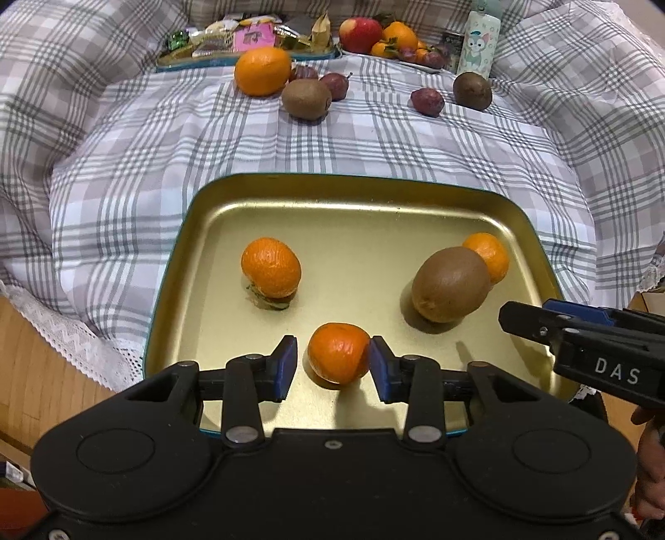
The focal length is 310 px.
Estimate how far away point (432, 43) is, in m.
0.506
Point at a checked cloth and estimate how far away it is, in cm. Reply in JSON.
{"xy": [109, 145], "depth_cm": 27.7}
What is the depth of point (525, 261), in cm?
26.4
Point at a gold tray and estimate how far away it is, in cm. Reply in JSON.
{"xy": [361, 237], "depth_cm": 26.5}
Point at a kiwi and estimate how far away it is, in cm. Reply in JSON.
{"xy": [451, 285], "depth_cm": 19.1}
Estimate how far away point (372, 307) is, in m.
0.233
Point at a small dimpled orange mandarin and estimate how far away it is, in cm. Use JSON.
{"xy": [269, 263], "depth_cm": 19.7}
